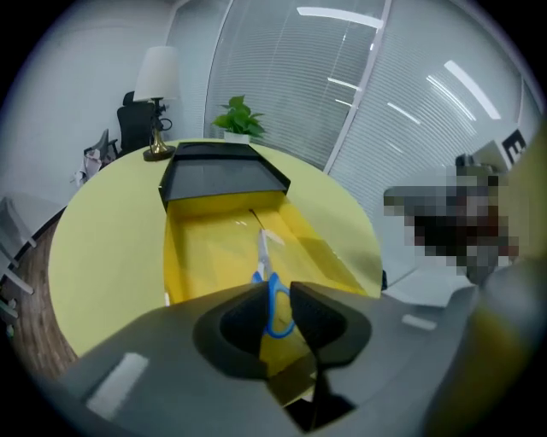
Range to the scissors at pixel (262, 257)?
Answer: 18 centimetres
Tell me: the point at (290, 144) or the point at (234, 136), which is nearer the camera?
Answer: The point at (234, 136)
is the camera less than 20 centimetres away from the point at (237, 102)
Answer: No
